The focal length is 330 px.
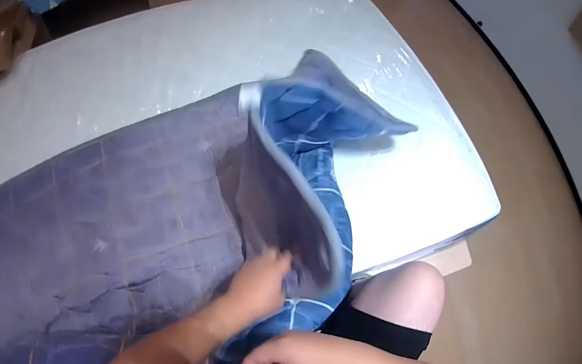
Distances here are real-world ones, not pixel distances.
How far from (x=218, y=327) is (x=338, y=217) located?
414 millimetres

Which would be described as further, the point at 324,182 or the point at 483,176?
the point at 483,176

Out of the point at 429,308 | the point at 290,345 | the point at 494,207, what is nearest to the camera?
the point at 290,345

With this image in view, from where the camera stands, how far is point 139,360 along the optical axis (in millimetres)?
307

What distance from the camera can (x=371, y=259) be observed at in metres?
0.935

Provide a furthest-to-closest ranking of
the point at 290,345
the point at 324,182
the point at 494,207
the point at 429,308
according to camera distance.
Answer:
the point at 494,207
the point at 324,182
the point at 429,308
the point at 290,345

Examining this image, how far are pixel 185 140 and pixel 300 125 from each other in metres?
0.300

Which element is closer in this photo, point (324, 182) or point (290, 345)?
point (290, 345)

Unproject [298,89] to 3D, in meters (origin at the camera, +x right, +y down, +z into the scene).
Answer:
(0.017, -0.172, 0.599)

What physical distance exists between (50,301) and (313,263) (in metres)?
0.636

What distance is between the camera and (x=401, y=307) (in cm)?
49.4

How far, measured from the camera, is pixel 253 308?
42.9 cm

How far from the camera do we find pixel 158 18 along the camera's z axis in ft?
3.339

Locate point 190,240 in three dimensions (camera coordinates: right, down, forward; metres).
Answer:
(-0.228, 0.132, 0.713)

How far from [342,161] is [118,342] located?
0.705m

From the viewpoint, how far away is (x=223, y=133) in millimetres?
840

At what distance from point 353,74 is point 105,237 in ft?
2.908

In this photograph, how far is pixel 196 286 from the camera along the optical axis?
0.678m

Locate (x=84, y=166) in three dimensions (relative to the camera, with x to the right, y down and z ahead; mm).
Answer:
(-536, -54, 742)

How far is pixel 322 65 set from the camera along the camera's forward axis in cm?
83.8

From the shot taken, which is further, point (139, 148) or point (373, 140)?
point (373, 140)

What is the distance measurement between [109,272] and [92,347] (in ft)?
0.814

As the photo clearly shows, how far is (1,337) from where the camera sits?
1.627 ft
